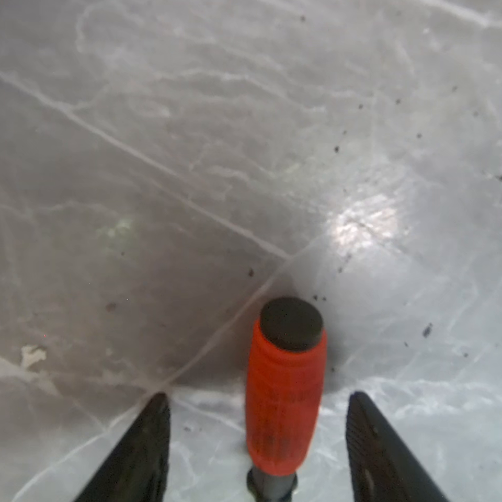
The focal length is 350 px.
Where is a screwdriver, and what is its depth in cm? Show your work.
Position in the image: (285, 380)
Edges: (246, 410), (316, 419)
Size in the image = √((316 − 246)² + (419 − 410)²) = 71 px
Actual size ≈ 1.8 cm
Distance from the camera = focal length × actual size ÷ size in the image = 350 × 1.8 ÷ 71 = 8.9 cm
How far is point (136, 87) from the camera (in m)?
0.07
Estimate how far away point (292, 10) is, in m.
0.07
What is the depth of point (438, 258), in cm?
9.1
